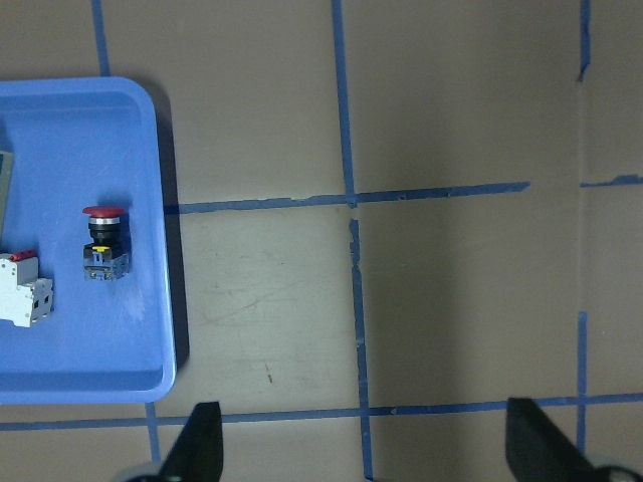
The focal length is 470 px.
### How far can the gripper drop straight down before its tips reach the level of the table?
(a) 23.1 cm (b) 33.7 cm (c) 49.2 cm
b

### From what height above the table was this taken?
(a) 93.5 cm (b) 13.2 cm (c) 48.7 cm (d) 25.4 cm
c

